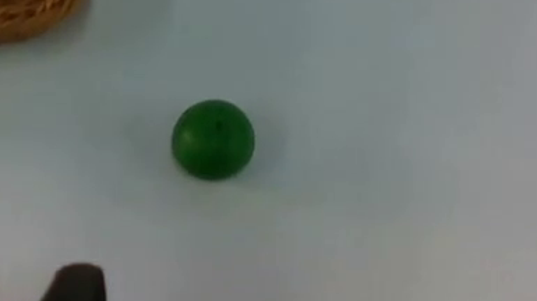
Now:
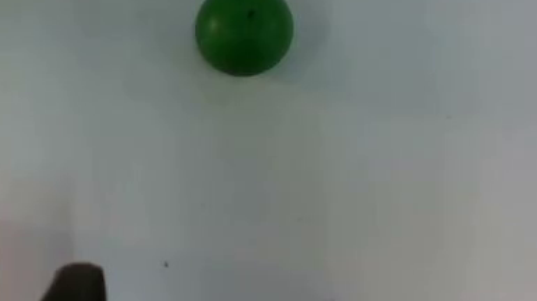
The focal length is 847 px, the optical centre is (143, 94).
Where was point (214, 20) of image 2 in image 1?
[187, 132]
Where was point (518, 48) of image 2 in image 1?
[448, 158]
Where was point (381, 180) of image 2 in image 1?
[336, 271]
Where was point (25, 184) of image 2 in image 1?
[24, 277]
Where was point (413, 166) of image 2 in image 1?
[363, 258]
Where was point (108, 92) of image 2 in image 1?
[97, 197]
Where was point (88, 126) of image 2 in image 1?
[80, 226]
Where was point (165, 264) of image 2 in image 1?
out of view
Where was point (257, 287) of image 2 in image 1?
out of view
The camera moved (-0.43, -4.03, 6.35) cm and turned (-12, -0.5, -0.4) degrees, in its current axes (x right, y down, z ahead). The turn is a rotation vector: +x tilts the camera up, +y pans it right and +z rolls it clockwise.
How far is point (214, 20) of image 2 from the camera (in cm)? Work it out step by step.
In image 1: (187, 132)
Lens distortion: small
Corrected for the turn = (187, 132) rotated by (12, 0.5, 0.4) degrees = (195, -46)
Disparity in y = -46 - 20 = -66 px
Pixels from centre = -46 - 94 = -140 px
Depth = (focal length × move down - pixels from centre × move ahead) / disparity = (847 × (-4.03) - (-140) × 6.35) / (-66) = (-3413.41 - (-889)) / (-66) = -2524.41 / (-66) = 38.2 cm
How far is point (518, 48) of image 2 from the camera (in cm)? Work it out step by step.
In image 1: (448, 158)
Lens distortion: small
Corrected for the turn = (448, 158) rotated by (12, 0.5, 0.4) degrees = (458, -18)
Disparity in y = -18 - 48 = -66 px
Pixels from centre = -18 - 94 = -112 px
Depth = (focal length × move down - pixels from centre × move ahead) / disparity = (847 × (-4.03) - (-112) × 6.35) / (-66) = (-3413.41 - (-711.2)) / (-66) = -2702.21 / (-66) = 40.9 cm
